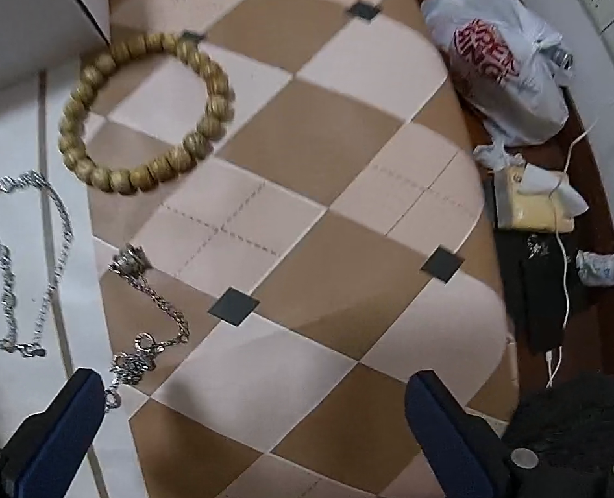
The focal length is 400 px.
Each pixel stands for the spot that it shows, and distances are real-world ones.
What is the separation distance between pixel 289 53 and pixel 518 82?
0.479 m

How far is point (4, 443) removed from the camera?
0.134m

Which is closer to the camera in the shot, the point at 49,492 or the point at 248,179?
the point at 49,492

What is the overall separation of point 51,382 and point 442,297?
16.9 cm

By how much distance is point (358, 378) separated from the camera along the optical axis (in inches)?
5.87

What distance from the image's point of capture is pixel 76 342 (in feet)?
0.469

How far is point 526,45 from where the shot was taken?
46.2 centimetres

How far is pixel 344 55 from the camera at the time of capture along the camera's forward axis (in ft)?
0.532

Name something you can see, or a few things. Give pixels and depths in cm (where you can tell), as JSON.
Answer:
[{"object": "wooden bead bracelet", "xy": [144, 115]}, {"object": "white plastic bag", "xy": [504, 62], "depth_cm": 46.7}, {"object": "checkered cloth", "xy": [322, 146], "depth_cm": 15.7}, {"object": "power strip", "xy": [608, 17]}, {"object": "thin silver bracelet", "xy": [26, 245]}, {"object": "pendant chain", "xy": [134, 364]}]

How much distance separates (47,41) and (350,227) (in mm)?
159

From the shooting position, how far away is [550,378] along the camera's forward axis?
23.00 inches

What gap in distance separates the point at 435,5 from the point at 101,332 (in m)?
0.697

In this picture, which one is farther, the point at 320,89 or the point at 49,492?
the point at 320,89

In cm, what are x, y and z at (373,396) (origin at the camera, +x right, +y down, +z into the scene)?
(2.7, 5.7, 14.9)

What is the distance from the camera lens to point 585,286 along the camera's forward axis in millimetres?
595

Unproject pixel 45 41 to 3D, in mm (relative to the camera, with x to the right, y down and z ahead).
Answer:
(-114, -97, 135)

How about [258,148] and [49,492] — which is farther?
[258,148]

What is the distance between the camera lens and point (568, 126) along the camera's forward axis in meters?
0.599
